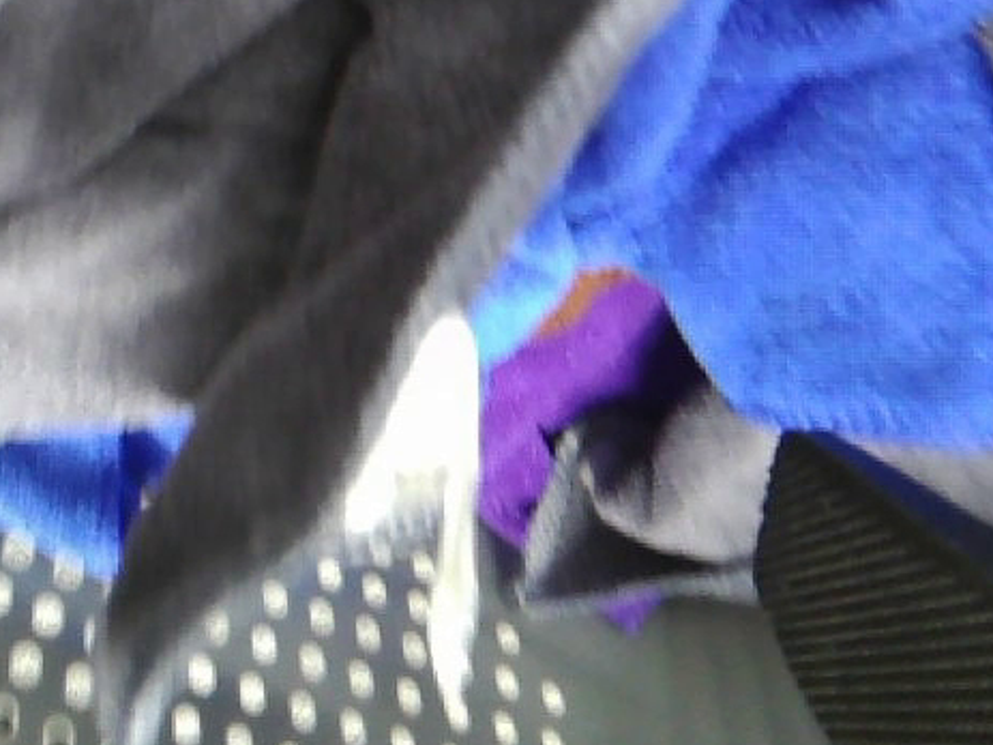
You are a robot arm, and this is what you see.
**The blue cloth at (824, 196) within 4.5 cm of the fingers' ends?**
no

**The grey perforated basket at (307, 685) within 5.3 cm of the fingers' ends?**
no

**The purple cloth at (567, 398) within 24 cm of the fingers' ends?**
yes

